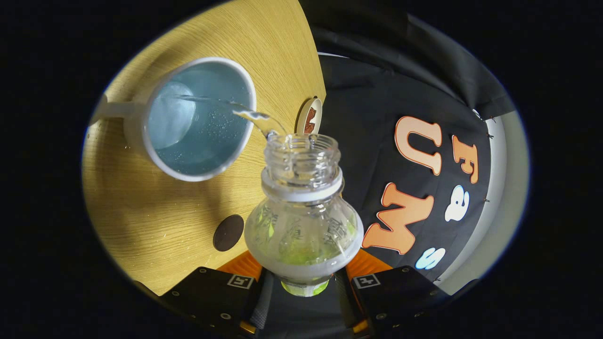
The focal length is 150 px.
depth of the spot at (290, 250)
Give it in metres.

Along the camera's viewing axis, the spot at (290, 250) is 0.072 metres out.

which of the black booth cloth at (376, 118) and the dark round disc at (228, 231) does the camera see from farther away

Ranking the black booth cloth at (376, 118) and the dark round disc at (228, 231) by depth, the farther comes out as the black booth cloth.

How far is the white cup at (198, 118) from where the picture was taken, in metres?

From the lens, the white cup at (198, 118) is about 0.095 metres away.

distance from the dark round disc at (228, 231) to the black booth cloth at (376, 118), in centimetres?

Straight-line distance, the dark round disc at (228, 231) to the black booth cloth at (376, 118): 75.6 centimetres.

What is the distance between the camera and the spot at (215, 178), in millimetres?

Seen from the camera, the spot at (215, 178) lies at a depth of 188 millimetres.

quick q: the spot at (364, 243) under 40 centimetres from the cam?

No.

